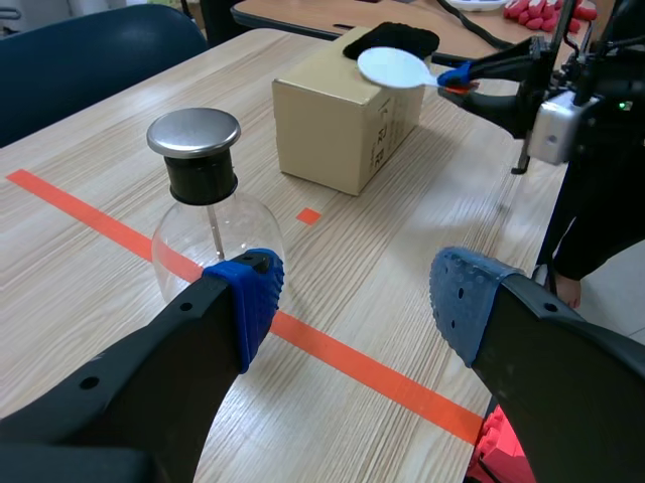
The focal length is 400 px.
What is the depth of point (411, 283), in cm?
33.6
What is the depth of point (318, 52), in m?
0.412
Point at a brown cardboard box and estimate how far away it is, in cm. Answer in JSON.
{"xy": [341, 125], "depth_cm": 36.4}
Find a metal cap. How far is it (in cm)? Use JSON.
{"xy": [191, 133], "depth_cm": 21.1}
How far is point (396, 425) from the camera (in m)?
0.256
